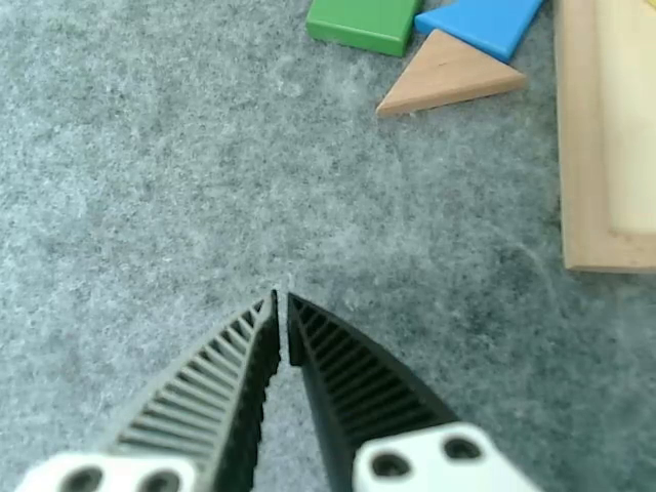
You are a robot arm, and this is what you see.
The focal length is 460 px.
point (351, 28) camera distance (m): 0.10
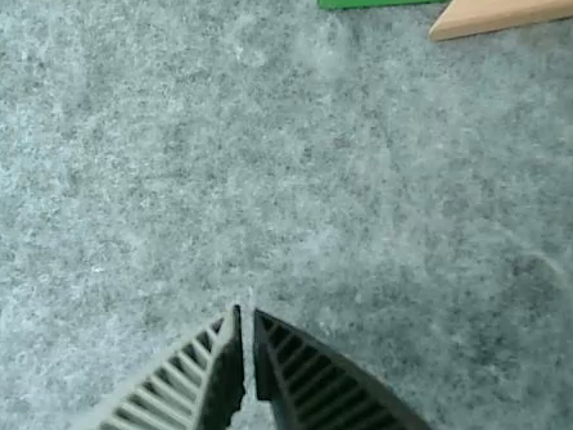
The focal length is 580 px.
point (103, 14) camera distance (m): 0.11
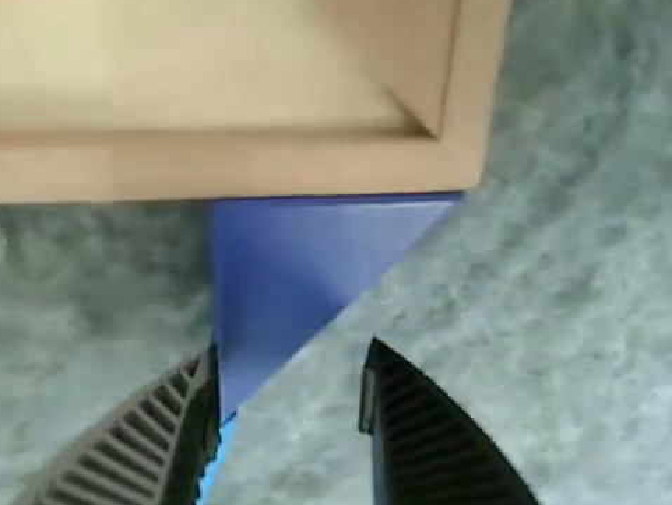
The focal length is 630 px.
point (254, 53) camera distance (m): 0.11
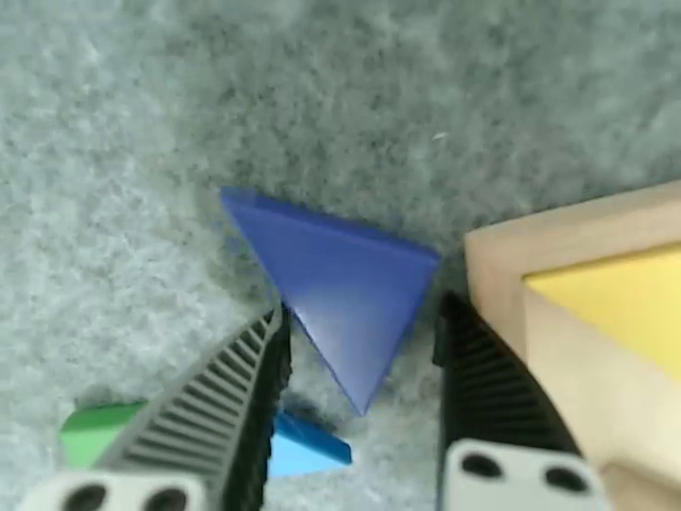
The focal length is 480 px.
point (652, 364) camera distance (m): 0.12
